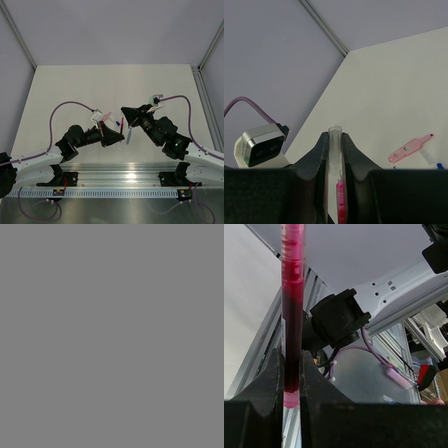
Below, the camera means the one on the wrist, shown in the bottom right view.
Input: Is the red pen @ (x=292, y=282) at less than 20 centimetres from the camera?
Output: yes
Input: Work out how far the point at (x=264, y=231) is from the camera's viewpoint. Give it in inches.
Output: Somewhere near 26.5 inches.
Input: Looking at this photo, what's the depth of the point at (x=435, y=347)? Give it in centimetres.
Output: The point at (x=435, y=347) sits about 138.5 centimetres away.
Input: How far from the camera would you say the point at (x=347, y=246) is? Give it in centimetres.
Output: Roughly 69.9 centimetres from the viewpoint.
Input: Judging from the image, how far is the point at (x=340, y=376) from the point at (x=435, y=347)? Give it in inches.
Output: Best guess: 36.8 inches.
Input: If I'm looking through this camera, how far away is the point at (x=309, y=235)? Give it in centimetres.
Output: 68.5 centimetres.
